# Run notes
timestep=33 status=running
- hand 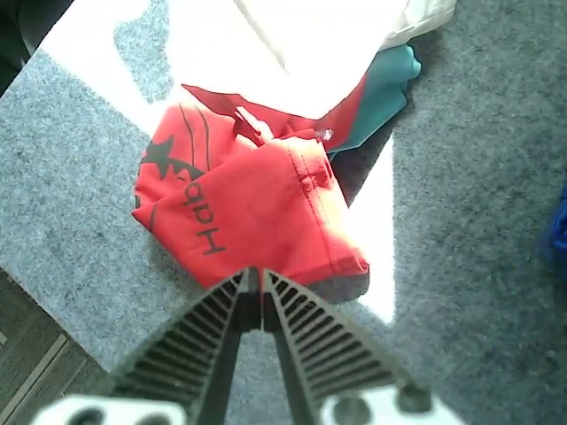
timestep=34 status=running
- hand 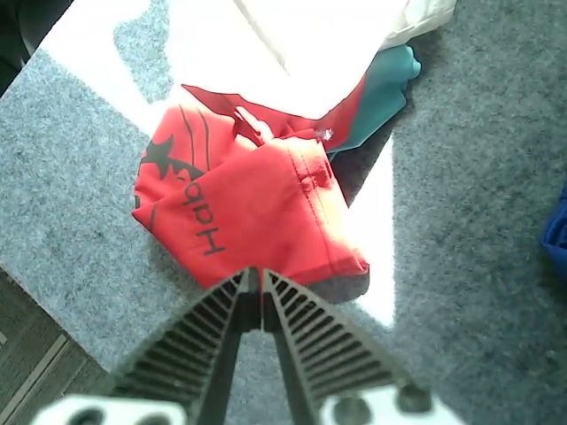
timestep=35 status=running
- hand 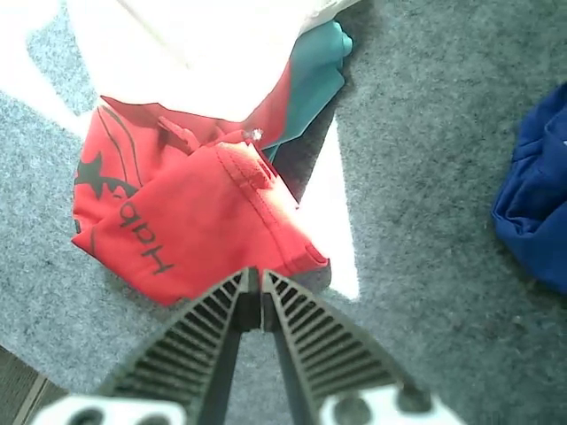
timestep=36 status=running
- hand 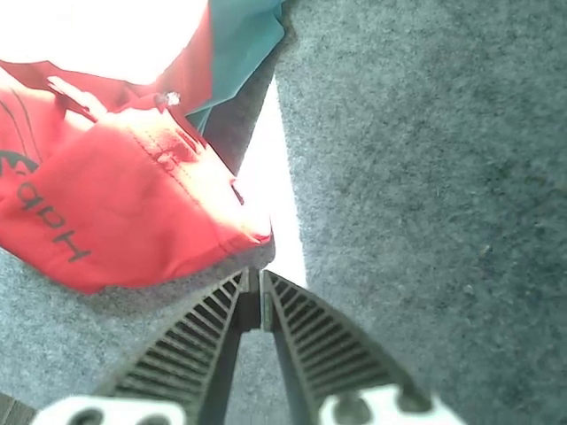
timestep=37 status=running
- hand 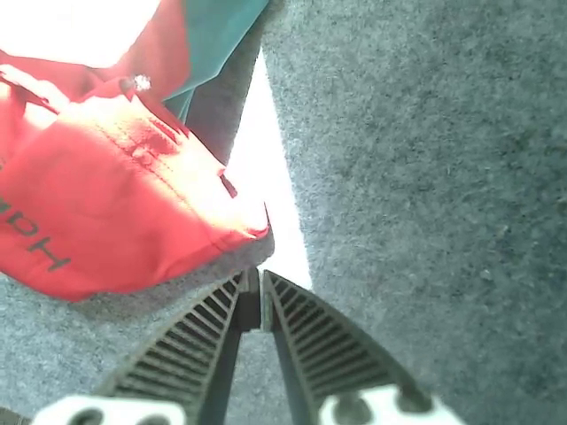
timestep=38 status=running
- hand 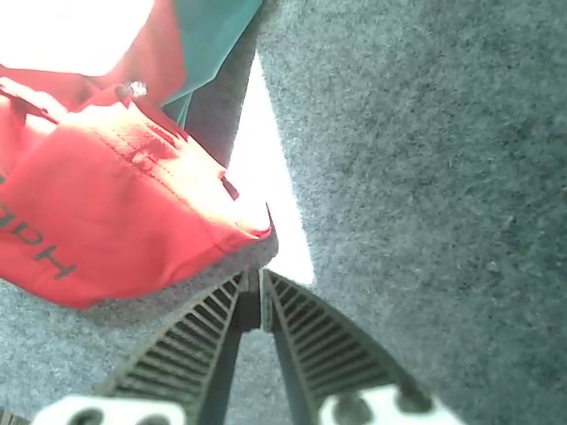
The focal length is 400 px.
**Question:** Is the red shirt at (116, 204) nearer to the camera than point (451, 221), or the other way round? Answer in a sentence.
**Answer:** The red shirt at (116, 204) sits closer.

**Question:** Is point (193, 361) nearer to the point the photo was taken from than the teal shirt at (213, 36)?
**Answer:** yes

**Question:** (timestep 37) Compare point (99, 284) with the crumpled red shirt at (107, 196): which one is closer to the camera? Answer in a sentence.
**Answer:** It looks like the crumpled red shirt at (107, 196) is nearer.

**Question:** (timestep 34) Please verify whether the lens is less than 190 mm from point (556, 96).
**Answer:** no

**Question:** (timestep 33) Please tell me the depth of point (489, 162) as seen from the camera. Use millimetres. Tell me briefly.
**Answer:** Looks like 283 mm.

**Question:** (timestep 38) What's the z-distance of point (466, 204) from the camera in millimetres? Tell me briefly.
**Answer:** Depth: 227 mm.

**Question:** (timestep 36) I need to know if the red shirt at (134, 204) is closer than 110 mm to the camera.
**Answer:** no

